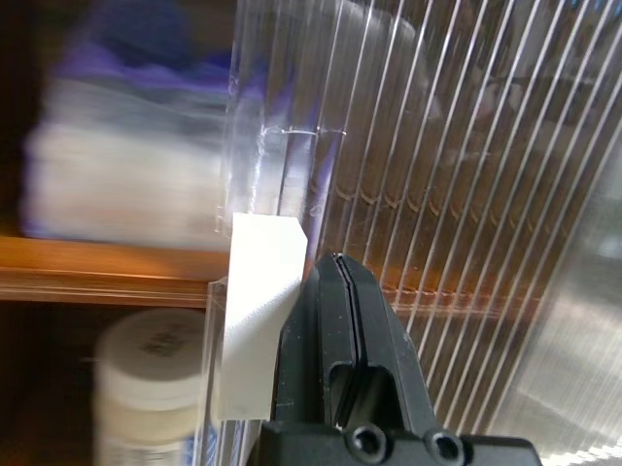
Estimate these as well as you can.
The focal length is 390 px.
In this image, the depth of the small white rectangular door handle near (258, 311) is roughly 9.1cm.
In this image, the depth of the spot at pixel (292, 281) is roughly 9.2cm.
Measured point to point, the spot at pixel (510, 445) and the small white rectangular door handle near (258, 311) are 5.6cm apart.
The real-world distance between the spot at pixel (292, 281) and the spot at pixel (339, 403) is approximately 3.2cm.
